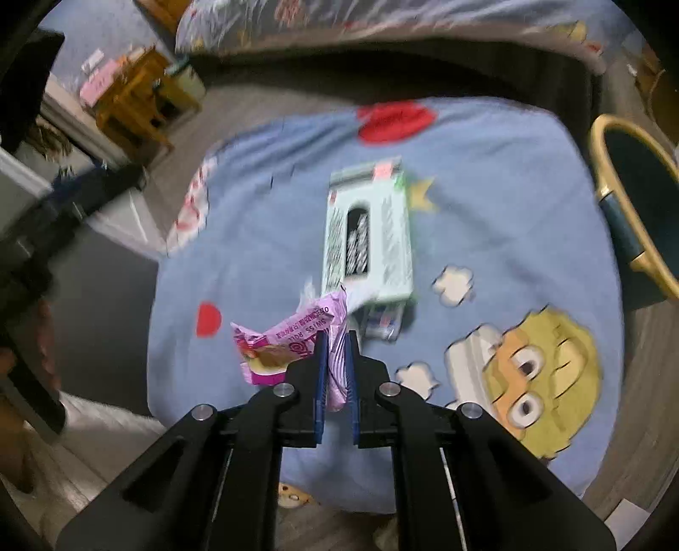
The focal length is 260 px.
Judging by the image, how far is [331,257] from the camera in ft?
0.67

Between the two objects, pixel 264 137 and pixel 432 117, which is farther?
pixel 264 137

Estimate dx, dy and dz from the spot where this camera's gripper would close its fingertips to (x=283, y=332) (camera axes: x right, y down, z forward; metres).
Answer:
(-0.030, -0.006, 0.013)

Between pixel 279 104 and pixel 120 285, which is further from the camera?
pixel 279 104

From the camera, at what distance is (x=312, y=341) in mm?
138

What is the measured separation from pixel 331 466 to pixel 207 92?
5.531 feet

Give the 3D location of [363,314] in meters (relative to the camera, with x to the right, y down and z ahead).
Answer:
(0.021, 0.028, 0.199)

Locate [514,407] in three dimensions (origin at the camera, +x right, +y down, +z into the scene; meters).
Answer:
(0.131, 0.096, 0.141)

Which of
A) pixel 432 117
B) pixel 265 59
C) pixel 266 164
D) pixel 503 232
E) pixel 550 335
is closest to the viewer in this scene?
pixel 550 335

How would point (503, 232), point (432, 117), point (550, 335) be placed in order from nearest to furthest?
point (550, 335), point (503, 232), point (432, 117)

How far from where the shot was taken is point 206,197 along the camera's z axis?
29.8 cm

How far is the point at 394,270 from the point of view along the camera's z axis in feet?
0.58

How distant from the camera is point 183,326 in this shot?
0.830 feet

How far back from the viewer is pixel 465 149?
217mm

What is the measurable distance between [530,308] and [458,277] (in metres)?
0.07

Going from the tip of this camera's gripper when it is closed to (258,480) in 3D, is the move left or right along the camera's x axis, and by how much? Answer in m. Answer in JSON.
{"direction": "left", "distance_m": 0.018}

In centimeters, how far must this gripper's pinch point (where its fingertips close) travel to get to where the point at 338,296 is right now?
2.7

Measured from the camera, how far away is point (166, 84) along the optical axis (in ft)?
2.58

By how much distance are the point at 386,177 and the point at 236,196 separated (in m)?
0.18

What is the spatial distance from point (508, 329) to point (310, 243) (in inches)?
7.36

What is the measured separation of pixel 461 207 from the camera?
20.4 cm

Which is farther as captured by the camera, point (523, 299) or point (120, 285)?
point (120, 285)

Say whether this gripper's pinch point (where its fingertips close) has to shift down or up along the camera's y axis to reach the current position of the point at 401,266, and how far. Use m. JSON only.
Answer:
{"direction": "up", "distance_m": 0.044}

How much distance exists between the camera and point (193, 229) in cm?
29.3

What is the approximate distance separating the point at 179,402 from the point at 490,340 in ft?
1.00

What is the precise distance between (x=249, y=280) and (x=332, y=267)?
9.5 centimetres

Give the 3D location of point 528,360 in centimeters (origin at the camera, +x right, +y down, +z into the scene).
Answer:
(14.5, 6.3, 14.9)
